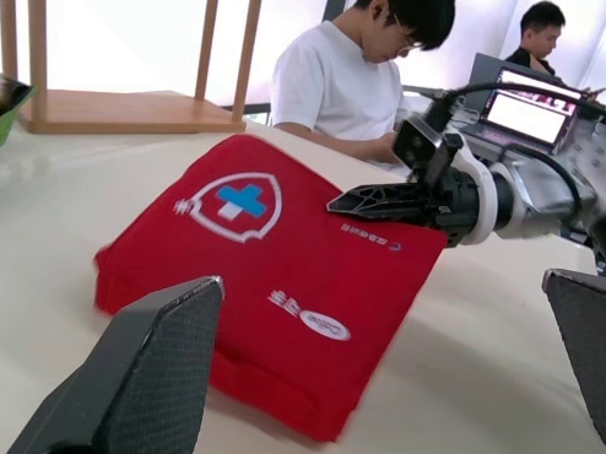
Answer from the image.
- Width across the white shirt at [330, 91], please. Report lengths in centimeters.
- 20.4 centimeters.
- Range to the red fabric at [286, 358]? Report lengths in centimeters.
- 25.6 centimeters.
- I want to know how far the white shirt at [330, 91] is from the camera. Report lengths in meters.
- 1.033 meters.
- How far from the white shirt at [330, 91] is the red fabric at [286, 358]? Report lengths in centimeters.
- 87.0 centimeters.
